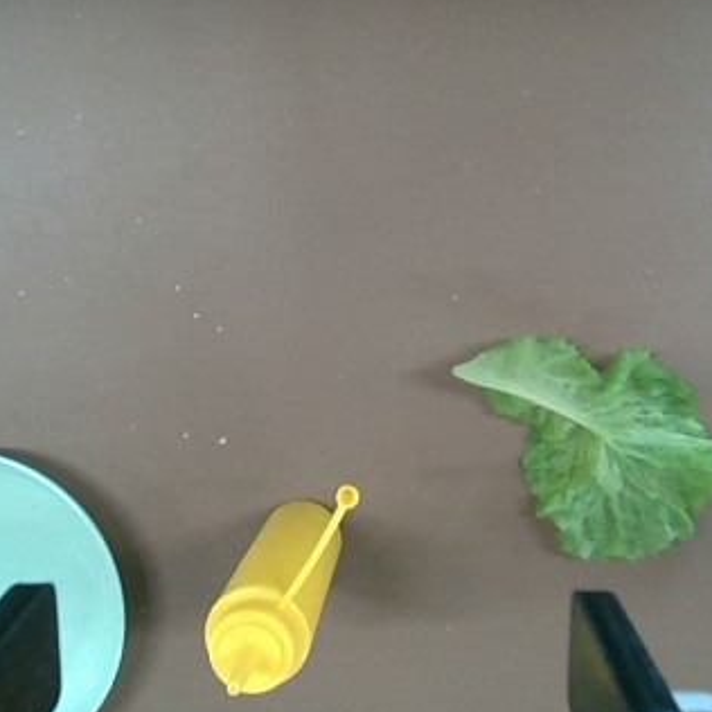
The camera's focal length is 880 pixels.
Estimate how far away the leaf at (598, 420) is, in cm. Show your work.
Actual size ≈ 13.7 cm
Endpoints: (551, 340), (671, 544)
Apparent size = √((671 − 551)² + (544 − 340)²) = 237 px
Distance from the camera = focal length × actual size / apparent size = 880 × 13.7 / 237 = 50.9 cm
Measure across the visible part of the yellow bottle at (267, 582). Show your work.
Actual size ≈ 4.3 cm
Endpoints: (236, 572), (322, 600)
Apparent size = √((322 − 236)² + (600 − 572)²) = 90 px
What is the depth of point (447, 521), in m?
0.521
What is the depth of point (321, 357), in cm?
52.0
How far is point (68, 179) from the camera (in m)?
0.523
